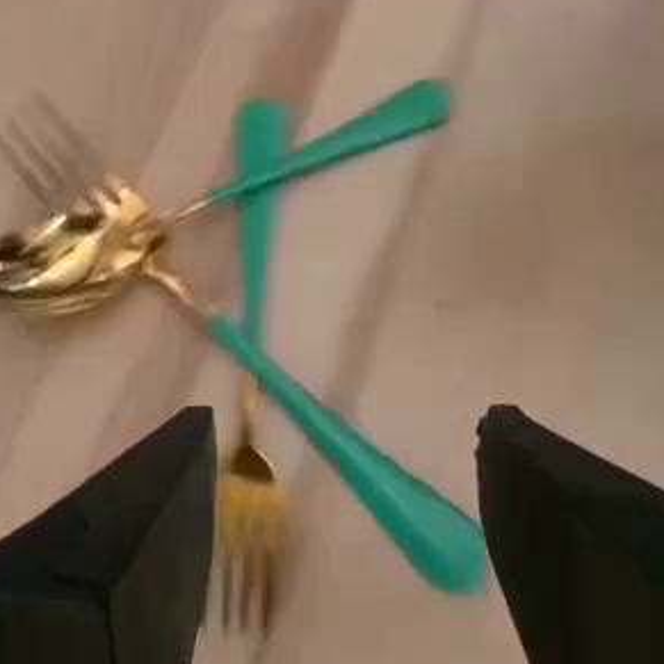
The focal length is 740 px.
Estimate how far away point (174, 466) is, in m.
0.08
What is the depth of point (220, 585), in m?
0.22
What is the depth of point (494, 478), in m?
0.10
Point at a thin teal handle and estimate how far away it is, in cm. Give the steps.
Location: (436, 535)
Edges: (214, 314), (482, 582)
Size in pixels = √((482 − 214)² + (582 − 314)²) = 379 px
Real size ≈ 11.7 cm
Distance = focal length × real size ÷ size in pixels = 740 × 11.7 ÷ 379 = 22.8 cm
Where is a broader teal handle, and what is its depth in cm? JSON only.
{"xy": [263, 133], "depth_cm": 26.8}
